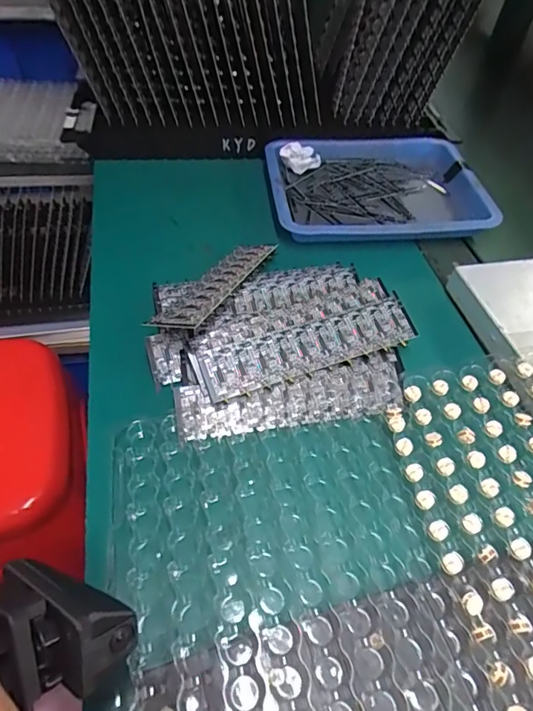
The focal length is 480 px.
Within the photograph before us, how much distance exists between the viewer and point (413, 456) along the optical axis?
0.304 metres

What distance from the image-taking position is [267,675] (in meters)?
0.230

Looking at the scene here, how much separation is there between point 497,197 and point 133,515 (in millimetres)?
948

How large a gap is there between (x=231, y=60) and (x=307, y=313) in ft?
1.212

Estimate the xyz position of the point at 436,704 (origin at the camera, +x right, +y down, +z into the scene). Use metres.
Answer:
(0.079, 0.163, 0.224)

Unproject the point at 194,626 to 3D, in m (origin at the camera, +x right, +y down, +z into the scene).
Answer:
(-0.036, 0.135, 0.240)

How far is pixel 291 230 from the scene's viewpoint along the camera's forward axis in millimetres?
458

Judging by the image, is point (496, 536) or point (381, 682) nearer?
point (381, 682)

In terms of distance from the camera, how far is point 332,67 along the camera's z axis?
677 mm

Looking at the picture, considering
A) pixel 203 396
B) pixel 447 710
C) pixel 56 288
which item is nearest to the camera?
pixel 447 710

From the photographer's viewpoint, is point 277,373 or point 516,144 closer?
point 277,373

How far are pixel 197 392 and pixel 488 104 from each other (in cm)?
89.8

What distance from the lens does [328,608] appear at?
25.0 centimetres

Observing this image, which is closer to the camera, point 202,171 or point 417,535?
point 417,535

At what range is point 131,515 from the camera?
273mm

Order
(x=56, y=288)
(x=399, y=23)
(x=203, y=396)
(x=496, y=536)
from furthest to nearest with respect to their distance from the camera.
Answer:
(x=56, y=288), (x=399, y=23), (x=203, y=396), (x=496, y=536)

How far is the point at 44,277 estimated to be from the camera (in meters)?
0.824

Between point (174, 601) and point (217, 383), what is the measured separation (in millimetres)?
136

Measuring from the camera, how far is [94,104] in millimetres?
593

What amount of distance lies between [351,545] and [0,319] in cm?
71.7

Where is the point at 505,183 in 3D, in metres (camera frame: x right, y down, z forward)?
(0.463, -0.334, 0.936)

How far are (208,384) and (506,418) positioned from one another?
0.652 feet

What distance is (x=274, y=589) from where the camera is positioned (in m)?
0.254
